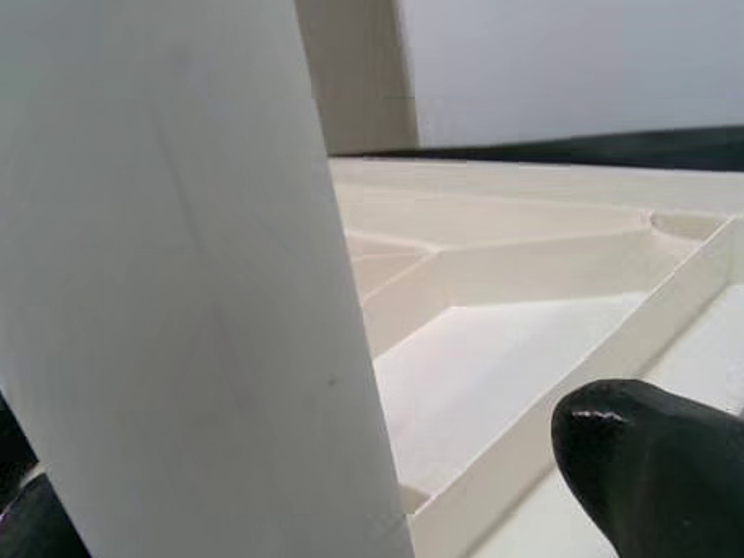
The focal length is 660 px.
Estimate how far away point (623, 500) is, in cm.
8.0
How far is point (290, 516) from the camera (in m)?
0.063
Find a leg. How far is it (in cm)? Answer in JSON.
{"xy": [166, 352], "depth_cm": 5.6}
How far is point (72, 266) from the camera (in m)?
0.054
